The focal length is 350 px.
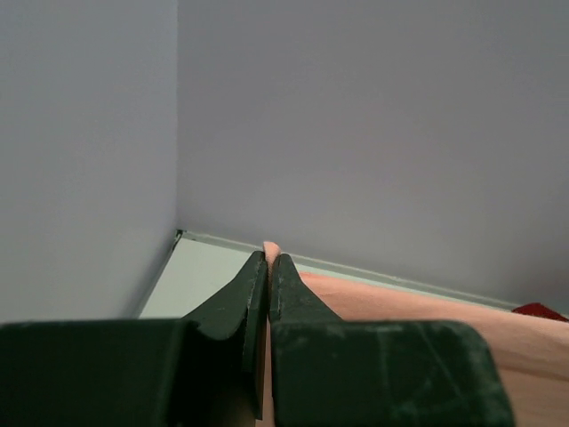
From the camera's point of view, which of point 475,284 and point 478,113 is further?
point 475,284

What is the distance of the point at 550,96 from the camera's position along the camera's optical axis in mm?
656

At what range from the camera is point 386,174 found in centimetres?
79.2

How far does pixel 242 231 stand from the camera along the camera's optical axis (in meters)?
0.94

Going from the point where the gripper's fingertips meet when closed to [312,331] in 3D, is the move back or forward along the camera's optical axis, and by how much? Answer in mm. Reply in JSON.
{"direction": "back", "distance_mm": 116}

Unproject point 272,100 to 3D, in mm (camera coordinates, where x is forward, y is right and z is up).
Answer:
(717, -30, 244)

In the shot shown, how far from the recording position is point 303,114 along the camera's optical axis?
729mm

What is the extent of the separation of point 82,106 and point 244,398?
0.46 metres

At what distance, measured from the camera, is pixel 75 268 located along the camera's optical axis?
48.8 cm

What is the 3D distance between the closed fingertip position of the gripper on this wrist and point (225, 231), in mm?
808

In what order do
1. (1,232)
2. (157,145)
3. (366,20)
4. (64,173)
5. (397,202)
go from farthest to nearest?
(397,202) > (157,145) > (366,20) > (64,173) > (1,232)

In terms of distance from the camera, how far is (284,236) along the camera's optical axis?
928 mm

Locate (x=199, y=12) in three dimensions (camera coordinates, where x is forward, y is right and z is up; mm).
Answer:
(633, -161, 378)

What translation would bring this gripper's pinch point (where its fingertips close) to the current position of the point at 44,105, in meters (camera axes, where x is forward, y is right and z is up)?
(0.207, -0.246, 0.133)

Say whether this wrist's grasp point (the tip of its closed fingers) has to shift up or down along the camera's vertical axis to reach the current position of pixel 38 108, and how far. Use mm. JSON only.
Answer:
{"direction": "up", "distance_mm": 129}

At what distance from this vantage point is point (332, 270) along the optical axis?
938 millimetres

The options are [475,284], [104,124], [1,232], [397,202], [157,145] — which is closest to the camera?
[1,232]

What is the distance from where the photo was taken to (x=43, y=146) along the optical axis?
368 mm

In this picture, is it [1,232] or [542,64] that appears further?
[542,64]

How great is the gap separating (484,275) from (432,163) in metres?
0.39

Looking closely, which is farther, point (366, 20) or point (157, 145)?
point (157, 145)

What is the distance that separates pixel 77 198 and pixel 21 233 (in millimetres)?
99

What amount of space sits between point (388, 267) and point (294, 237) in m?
0.28

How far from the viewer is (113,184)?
545mm

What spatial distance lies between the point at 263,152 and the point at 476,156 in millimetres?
465

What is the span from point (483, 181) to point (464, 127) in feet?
0.48

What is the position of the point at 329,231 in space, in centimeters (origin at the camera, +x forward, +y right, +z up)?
(90.4, 11.0, -3.4)
